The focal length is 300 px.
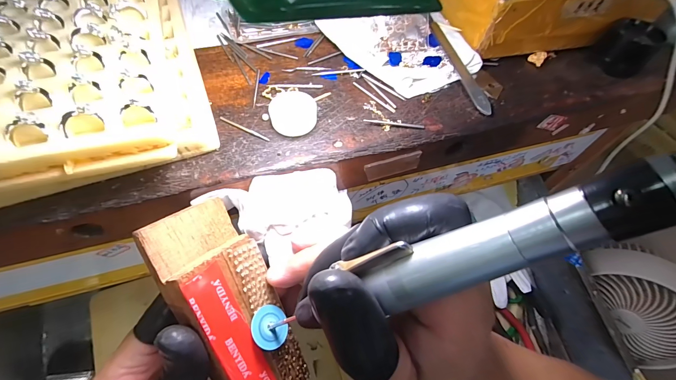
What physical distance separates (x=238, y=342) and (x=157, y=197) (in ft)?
0.33

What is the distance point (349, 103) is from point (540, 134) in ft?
0.55

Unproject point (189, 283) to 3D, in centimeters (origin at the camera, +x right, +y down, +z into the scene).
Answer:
(-7.0, 4.4, 14.3)

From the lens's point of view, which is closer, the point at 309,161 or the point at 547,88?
the point at 309,161

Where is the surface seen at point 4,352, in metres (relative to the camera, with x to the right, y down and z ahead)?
(-0.348, 0.170, 0.320)

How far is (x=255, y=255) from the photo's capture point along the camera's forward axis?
17.3cm

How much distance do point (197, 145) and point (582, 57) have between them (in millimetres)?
324

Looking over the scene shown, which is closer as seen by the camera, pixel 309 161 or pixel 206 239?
pixel 206 239

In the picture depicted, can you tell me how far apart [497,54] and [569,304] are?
1.077ft

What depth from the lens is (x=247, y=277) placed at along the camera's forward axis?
0.551 feet

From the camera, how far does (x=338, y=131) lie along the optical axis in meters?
0.22

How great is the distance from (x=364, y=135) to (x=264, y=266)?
4.39 inches

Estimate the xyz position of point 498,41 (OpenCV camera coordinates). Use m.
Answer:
(0.129, -0.120, 0.243)

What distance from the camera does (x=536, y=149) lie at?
30.7 cm

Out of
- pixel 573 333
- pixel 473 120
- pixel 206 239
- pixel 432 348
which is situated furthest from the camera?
pixel 573 333

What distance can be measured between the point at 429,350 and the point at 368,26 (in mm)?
256

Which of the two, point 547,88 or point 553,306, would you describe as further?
point 553,306

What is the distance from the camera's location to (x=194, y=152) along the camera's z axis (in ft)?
0.65

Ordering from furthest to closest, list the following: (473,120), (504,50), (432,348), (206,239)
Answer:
(504,50), (473,120), (206,239), (432,348)

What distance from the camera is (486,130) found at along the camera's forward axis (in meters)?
0.23

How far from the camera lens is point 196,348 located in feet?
0.46

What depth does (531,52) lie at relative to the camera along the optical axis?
0.856 feet

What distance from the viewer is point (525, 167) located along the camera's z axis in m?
0.33
